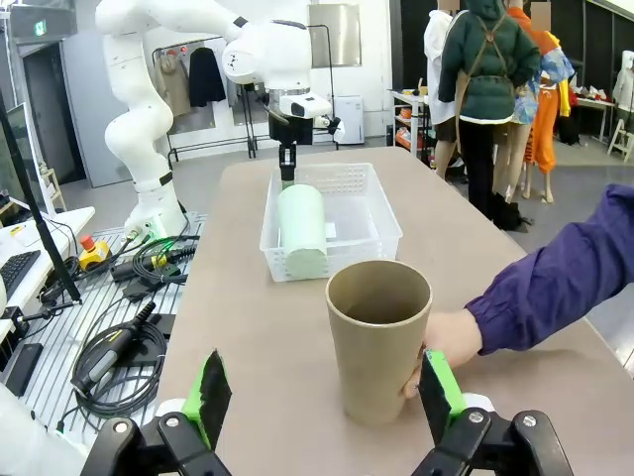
- How wide is the brown cup located at (378,328), so I know how far to open the claw? A rough figure will do.
- 7 cm
- Give the depth of the brown cup located at (378,328) relative to the camera. A rough figure will do.
- 25 cm
